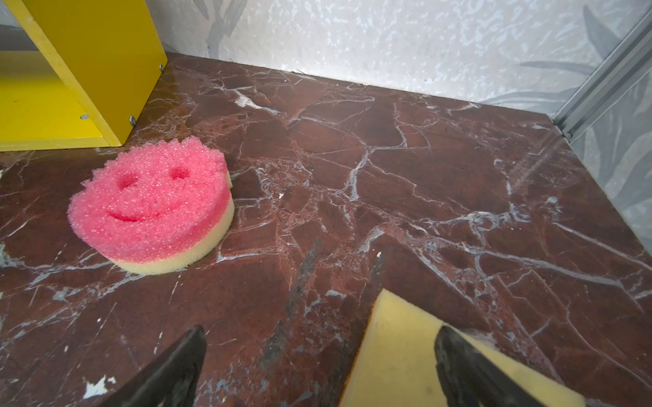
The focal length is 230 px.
**If you number the objects in this photo along a horizontal line so that the pink smiley sponge at (152, 208) gets a smaller number than the yellow sponge at (392, 378), do you start counting from the left or right?
[1] right [2] left**
2

**From the wrist camera's view, if the gripper slides right, is it moving away from or toward the pink smiley sponge at (152, 208)?
[1] away from [2] toward**
1

